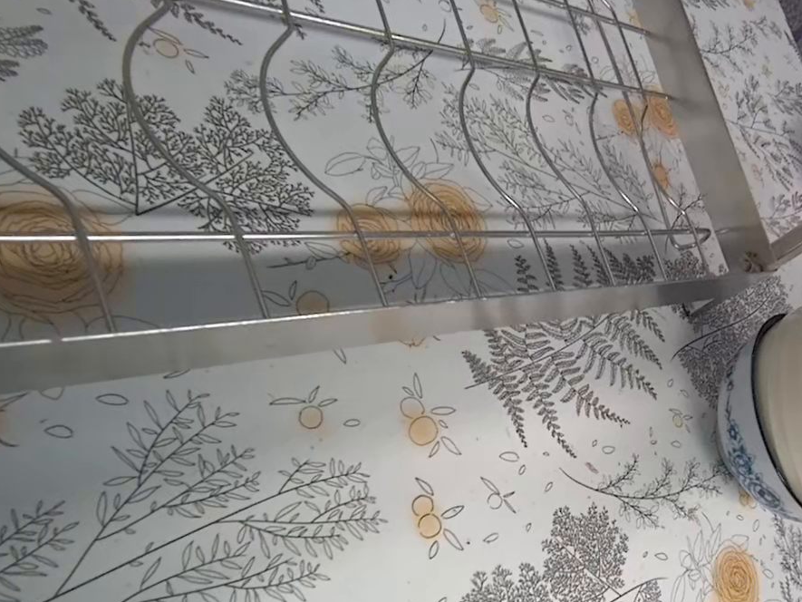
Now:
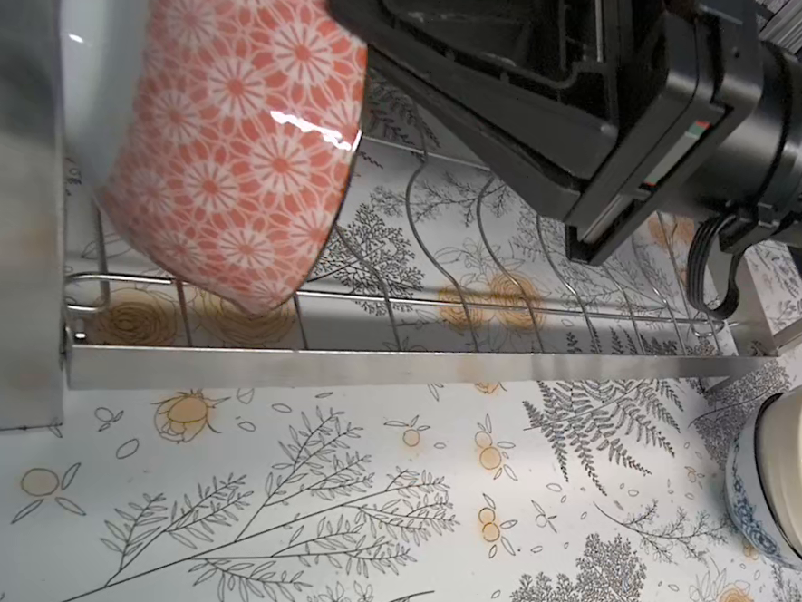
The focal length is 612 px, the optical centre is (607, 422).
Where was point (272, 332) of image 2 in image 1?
[88, 292]
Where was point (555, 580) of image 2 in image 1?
[516, 572]
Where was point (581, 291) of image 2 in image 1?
[529, 202]
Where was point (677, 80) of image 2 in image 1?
out of view
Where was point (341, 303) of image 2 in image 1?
[193, 242]
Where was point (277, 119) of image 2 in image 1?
moved
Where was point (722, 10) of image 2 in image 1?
moved
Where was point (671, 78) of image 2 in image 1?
moved
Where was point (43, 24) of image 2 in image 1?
out of view
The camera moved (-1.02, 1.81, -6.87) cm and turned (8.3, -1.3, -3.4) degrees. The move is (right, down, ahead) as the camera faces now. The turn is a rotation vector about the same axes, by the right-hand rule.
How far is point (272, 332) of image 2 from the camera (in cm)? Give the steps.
Match in image 1: (88, 292)
Lens distortion: small, but non-square pixels can throw off triangulation
Depth: about 27.1 cm
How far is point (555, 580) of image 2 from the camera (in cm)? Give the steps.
Match in image 1: (516, 572)
Lens distortion: small, but non-square pixels can throw off triangulation
Depth: about 32.2 cm
